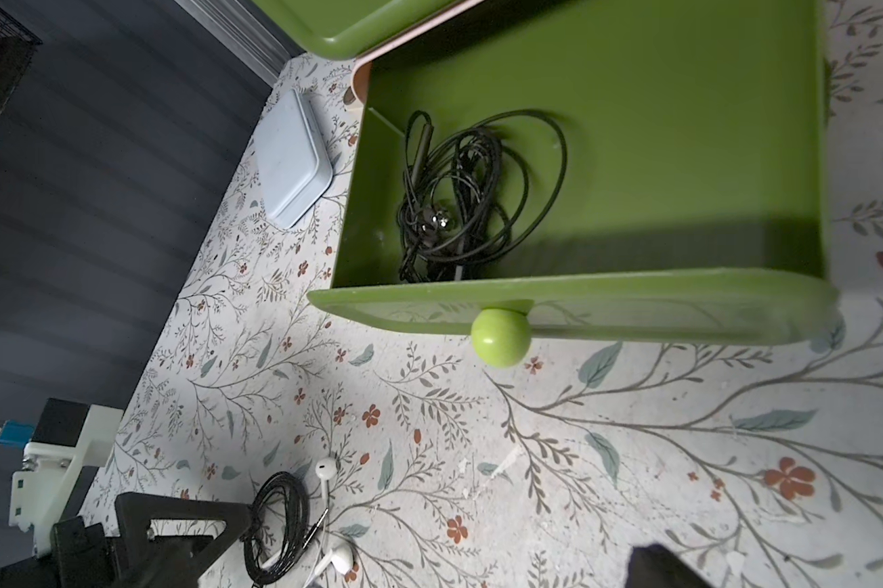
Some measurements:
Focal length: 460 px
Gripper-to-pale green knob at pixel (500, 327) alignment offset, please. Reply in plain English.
The lateral and vertical move bringing the gripper in line with the pale green knob at pixel (500, 327) is 1.2 inches right and 0.2 inches up.
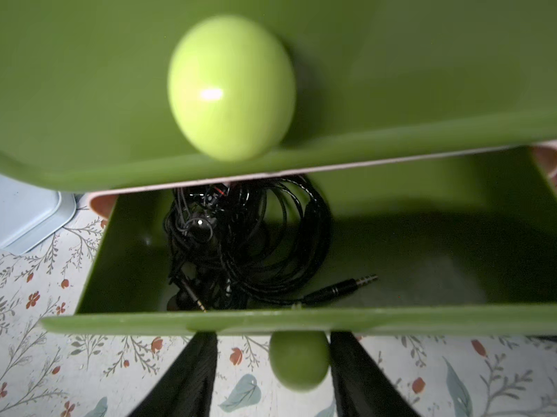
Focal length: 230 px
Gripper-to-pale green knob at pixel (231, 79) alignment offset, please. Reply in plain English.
The lateral and vertical move bringing the gripper in line with the pale green knob at pixel (231, 79) is 0.3 inches left and 3.5 inches up.
